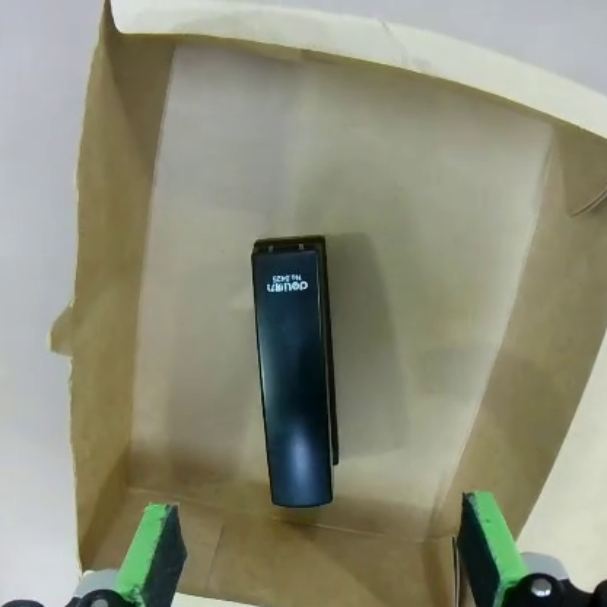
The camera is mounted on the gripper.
Q: how far the stapler at x=296, y=371 from the box at x=121, y=292
A) 8 cm
B) 4 cm
C) 17 cm
D) 2 cm
A: A
Q: How wide is the stapler, so I know how far to open the claw?
A) 3 cm
B) 1 cm
C) 5 cm
D) 2 cm
A: A
Q: The stapler length?
A) 24 cm
B) 12 cm
A: B
